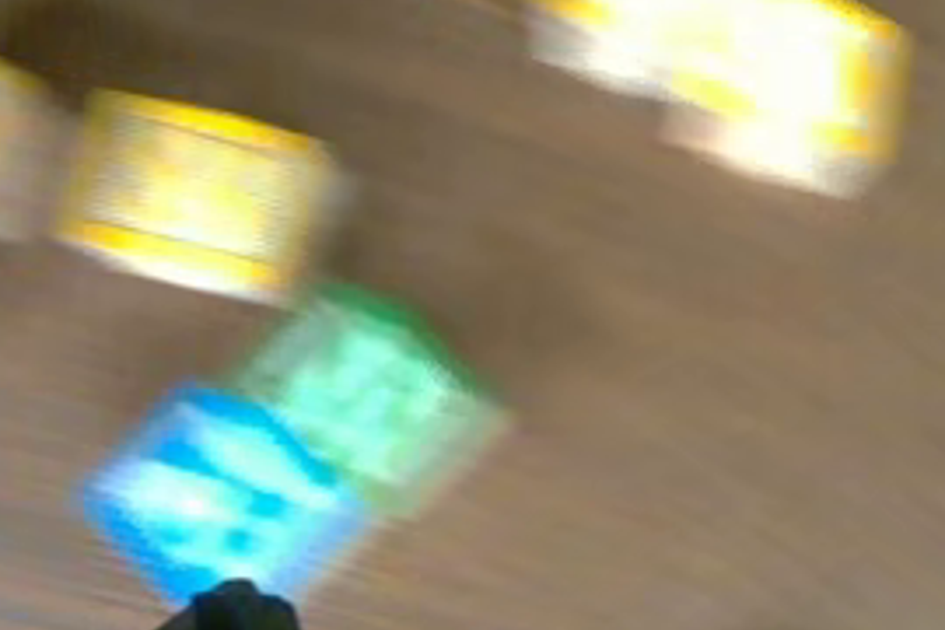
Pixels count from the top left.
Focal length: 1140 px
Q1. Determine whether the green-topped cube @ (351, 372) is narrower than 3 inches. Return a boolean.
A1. True

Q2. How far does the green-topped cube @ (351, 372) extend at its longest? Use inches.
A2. 1.9 inches

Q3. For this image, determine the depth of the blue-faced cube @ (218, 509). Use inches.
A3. 8.0 inches

